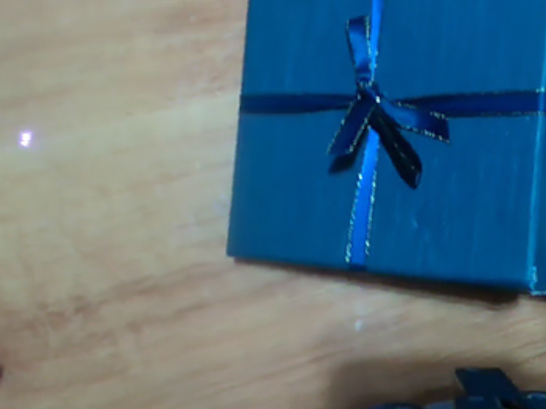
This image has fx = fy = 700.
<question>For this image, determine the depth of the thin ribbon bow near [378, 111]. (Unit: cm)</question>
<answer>About 28.1 cm</answer>
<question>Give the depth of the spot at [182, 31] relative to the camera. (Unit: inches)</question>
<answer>About 13.7 in</answer>
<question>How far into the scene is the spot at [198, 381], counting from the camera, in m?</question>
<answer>About 0.335 m</answer>
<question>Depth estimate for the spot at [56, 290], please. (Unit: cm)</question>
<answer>About 34.4 cm</answer>
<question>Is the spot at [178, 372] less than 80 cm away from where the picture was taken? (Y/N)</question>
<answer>Y</answer>
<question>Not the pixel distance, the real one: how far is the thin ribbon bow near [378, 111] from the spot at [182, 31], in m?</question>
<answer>About 0.117 m</answer>
